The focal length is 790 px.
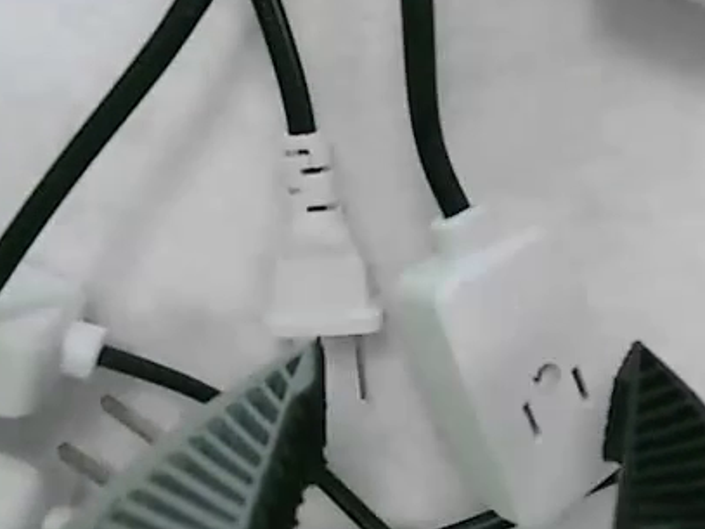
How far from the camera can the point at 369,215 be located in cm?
14.3

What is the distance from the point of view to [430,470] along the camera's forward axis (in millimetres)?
163

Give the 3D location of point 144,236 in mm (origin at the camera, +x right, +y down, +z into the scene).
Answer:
(-39, -5, 147)

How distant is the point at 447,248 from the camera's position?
13.7cm

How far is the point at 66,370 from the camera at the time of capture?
147mm

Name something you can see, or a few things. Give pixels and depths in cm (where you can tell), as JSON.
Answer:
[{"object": "loose two-prong plug", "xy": [326, 304], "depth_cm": 14.7}, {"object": "outlet socket", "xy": [506, 365]}]

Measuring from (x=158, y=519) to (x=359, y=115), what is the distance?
7.4 cm

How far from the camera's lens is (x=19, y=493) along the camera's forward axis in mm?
146

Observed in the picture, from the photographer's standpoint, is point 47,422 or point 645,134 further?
point 47,422

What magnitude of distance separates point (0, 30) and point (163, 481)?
3.29 inches

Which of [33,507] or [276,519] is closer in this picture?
[276,519]

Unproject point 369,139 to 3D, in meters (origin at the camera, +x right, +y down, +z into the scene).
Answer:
(0.003, -0.022, 0.137)

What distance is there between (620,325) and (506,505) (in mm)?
40

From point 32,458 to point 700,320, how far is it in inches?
5.08

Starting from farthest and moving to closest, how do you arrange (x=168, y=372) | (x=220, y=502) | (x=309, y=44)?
(x=168, y=372) > (x=309, y=44) > (x=220, y=502)

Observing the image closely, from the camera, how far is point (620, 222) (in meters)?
0.141

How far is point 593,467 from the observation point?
0.152 m

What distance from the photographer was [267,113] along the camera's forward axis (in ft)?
0.448
